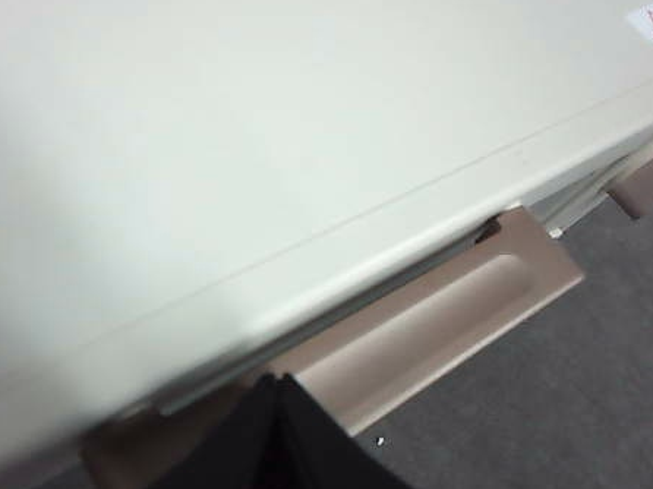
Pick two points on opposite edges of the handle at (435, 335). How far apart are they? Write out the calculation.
True span ≈ 2.2 cm
Edges: (404, 286), (455, 366)
Apparent span = √((455 - 404)² + (366 - 286)²) = 95 px
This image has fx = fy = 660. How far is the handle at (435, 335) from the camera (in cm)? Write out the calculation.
Distance = focal length · true span / apparent span = 660 · 2.2 / 95 = 15.3 cm
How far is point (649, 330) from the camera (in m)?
0.439
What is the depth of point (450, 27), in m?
0.179
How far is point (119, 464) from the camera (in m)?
0.121
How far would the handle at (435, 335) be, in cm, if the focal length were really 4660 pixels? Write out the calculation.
Distance = focal length · true span / apparent span = 4660 · 2.2 / 95 = 107.9 cm
